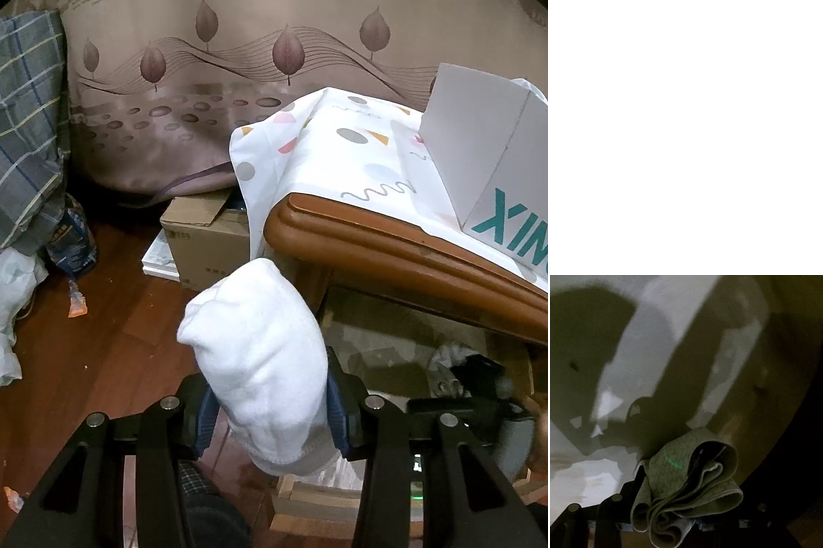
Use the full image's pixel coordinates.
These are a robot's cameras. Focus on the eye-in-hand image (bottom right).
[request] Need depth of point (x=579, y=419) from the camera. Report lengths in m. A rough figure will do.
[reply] 0.07 meters.
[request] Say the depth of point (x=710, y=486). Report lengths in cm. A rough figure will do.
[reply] 7 centimeters.
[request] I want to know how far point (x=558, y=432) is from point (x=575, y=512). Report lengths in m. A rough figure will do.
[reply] 0.05 meters.
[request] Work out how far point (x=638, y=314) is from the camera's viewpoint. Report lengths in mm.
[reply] 64 millimeters.
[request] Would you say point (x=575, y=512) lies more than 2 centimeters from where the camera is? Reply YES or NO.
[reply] YES.
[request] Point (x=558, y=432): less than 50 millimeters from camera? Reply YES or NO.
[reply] NO.
